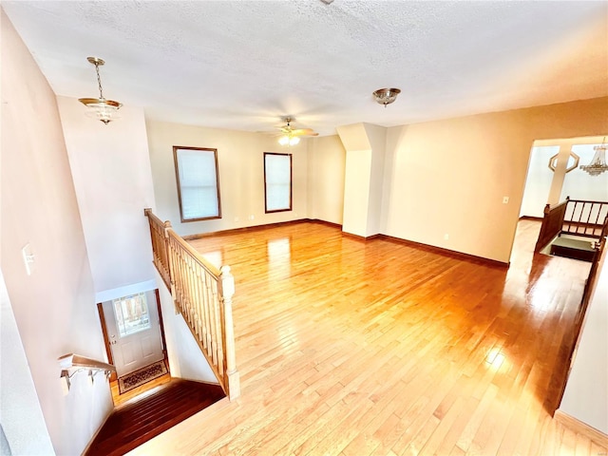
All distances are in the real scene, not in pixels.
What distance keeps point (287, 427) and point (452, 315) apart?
7.08 feet

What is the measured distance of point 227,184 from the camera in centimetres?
595

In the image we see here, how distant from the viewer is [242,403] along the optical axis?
5.64 ft

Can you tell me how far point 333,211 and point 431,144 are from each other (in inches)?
120

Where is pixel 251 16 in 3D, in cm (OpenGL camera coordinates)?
(-33, 134, -155)

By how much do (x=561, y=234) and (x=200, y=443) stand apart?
8.42 m

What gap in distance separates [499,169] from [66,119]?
623cm

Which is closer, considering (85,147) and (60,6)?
(60,6)

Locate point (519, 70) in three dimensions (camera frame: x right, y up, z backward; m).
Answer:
(2.03, 1.49, -2.31)

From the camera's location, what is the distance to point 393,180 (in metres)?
5.39

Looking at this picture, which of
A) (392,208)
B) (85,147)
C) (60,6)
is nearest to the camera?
(60,6)

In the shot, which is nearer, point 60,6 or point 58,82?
point 60,6

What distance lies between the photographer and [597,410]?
4.87ft

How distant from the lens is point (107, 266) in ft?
11.8

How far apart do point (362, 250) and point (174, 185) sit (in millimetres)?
4184

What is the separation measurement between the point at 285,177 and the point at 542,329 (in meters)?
5.95

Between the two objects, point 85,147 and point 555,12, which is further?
point 85,147

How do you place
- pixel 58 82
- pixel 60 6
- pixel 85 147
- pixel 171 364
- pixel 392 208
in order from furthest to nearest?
pixel 392 208 → pixel 171 364 → pixel 85 147 → pixel 58 82 → pixel 60 6

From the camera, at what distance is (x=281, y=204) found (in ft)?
23.3

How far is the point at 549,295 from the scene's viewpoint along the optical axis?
126 inches

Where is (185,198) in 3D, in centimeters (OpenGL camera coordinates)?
(-262, 66, -543)

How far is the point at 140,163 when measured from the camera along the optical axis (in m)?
3.61

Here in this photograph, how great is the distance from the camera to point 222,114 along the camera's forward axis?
13.6ft
